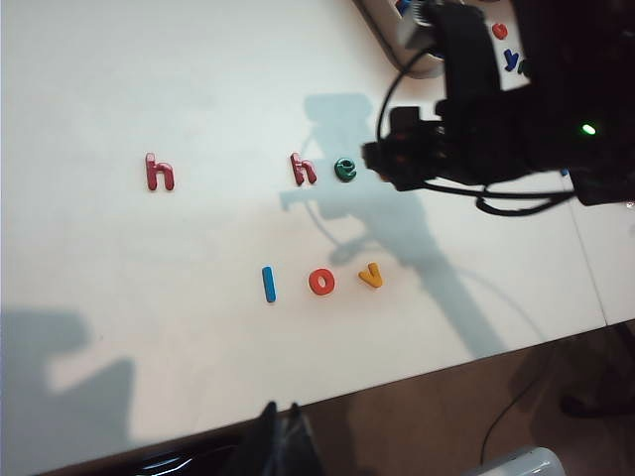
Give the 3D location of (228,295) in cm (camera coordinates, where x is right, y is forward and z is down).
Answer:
(-8.3, 38.3, 4.8)

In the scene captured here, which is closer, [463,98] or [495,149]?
[495,149]

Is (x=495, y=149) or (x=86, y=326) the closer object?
(x=495, y=149)

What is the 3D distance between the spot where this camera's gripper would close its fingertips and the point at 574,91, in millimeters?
215

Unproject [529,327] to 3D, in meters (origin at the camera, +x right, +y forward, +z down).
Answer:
(0.230, 0.512, 0.100)

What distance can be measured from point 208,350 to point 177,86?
0.24 metres

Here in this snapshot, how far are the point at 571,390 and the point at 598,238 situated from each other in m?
1.20

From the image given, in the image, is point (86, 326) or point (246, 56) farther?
point (246, 56)

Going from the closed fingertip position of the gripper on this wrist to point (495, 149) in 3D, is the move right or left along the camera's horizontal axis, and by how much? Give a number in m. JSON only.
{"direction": "right", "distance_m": 0.113}

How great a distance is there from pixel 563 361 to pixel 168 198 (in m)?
1.61

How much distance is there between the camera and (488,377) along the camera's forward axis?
1439 millimetres

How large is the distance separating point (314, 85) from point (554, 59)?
0.30 metres

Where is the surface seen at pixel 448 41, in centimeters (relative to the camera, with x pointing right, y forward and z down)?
(8.3, 30.5, -13.4)

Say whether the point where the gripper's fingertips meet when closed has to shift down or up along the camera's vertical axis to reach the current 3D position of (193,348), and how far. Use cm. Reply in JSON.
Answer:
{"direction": "down", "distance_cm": 4.9}

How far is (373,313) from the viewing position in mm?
435

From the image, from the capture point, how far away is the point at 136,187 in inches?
14.83

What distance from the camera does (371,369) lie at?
41.8 cm

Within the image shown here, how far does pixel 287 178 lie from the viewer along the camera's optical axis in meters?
0.44

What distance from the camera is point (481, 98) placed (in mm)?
289

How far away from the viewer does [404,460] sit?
124.6 cm

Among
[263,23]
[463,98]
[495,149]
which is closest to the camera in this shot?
[495,149]

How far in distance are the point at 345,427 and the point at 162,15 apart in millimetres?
1076

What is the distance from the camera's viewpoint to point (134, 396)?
0.34 meters

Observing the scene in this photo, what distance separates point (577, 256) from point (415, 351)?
0.29 metres

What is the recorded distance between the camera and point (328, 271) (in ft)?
1.40

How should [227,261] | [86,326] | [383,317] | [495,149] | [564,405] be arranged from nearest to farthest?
1. [495,149]
2. [86,326]
3. [227,261]
4. [383,317]
5. [564,405]

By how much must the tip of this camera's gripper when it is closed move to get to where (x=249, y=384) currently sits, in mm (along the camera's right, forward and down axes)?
(-53, 275, 81)
